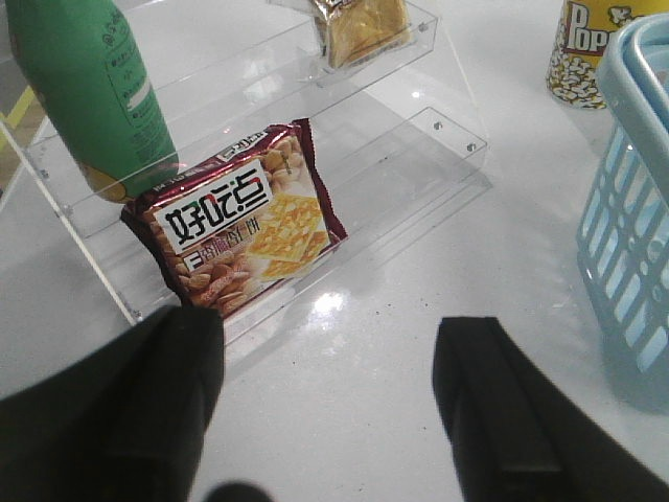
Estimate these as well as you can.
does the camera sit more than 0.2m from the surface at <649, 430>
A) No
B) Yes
B) Yes
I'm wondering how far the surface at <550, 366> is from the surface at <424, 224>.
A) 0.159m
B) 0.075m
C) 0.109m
A) 0.159m
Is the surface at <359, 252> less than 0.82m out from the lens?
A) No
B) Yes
B) Yes
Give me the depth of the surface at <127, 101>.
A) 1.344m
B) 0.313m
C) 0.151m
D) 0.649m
B) 0.313m
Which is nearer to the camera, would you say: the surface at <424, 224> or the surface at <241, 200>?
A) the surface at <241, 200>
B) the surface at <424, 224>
A) the surface at <241, 200>
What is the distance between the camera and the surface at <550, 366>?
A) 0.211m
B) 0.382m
B) 0.382m
